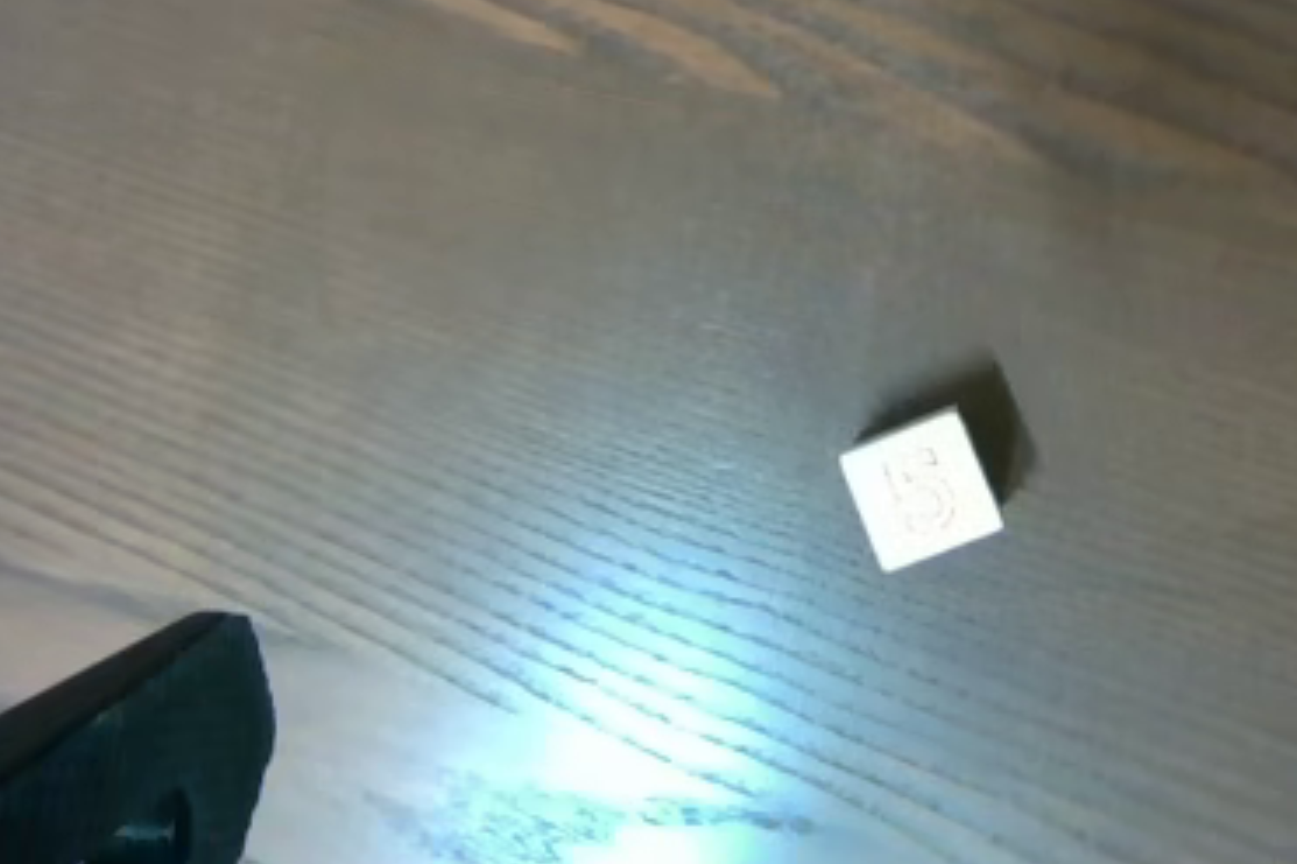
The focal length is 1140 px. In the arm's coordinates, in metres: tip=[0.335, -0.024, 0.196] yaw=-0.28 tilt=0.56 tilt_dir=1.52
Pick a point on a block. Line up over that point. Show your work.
Block: pixel (914, 470)
Going straight down, the gripper lands at: (880, 484)
Error right in the picture ≈ 0.008 m
Error up in the picture ≈ 0.003 m
Picture right, in the arm's axes = (cos(yaw), sin(yaw)) = (cos(-0.28), sin(-0.28)) = (0.961, -0.276)
Picture up, in the arm's axes = (-sin(yaw), cos(yaw)) = (0.276, 0.961)
Move = error right × picture right + error up × picture up = 0.008 × (0.961, -0.276) + 0.003 × (0.276, 0.961) = (0.009, 0.001) m
Goal = tip + move = (0.335, -0.024) + (0.009, 0.001) = (0.344, -0.023) m
Distance to move = √(0.009² + 0.001²) = 0.009 m
Lined up before the move (within 0.02 m)? 0.009 < 0.02, so yes
